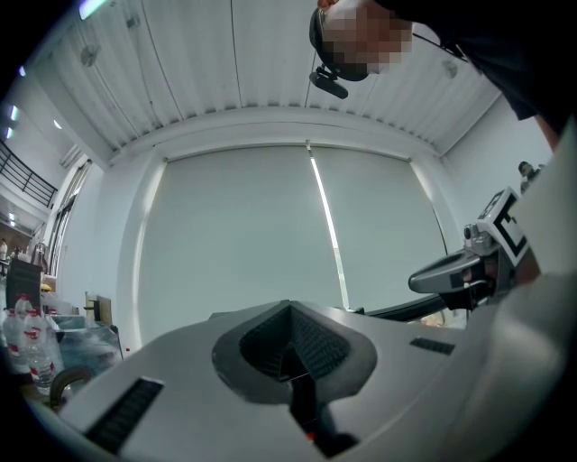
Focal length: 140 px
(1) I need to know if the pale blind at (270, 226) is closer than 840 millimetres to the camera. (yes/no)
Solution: no
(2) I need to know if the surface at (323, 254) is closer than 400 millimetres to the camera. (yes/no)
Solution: no
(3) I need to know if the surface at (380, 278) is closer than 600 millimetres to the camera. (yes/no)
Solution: no
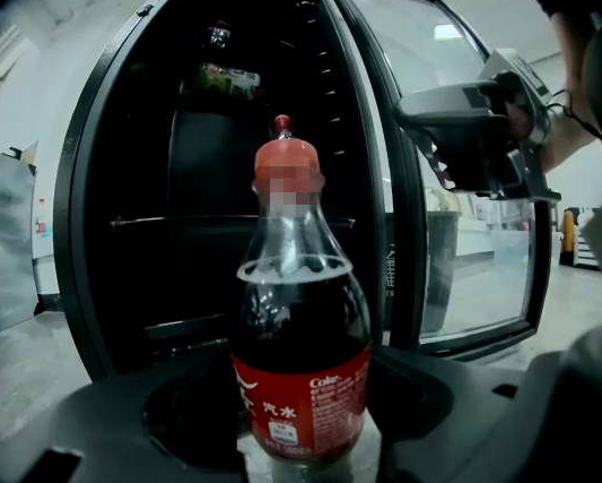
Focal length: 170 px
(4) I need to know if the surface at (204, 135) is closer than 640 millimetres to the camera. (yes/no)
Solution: yes
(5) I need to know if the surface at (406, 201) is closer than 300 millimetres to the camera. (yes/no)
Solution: yes
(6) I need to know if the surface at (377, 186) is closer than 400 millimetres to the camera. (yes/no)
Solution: yes
